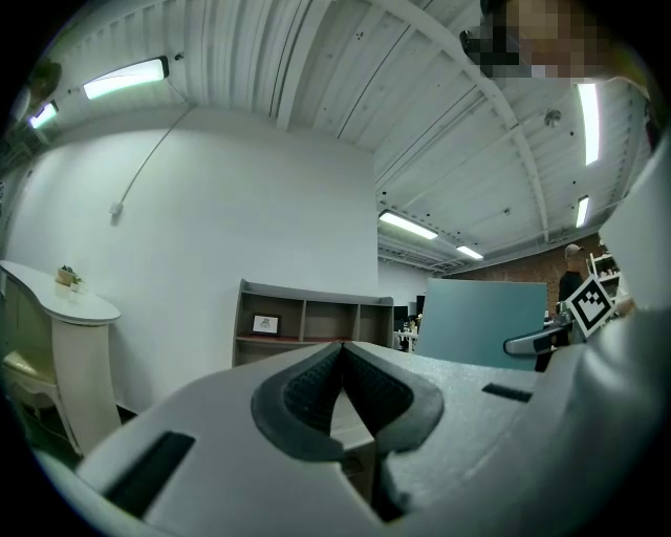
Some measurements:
nearer item, the spot at (370, 128) vs the spot at (403, 251): the spot at (370, 128)
the spot at (417, 256) range from camera: 433 cm
the spot at (336, 192) z distance from camera: 115 cm
the spot at (449, 255)/the spot at (293, 136) farther from lens: the spot at (449, 255)
the spot at (427, 222) depth: 277 cm
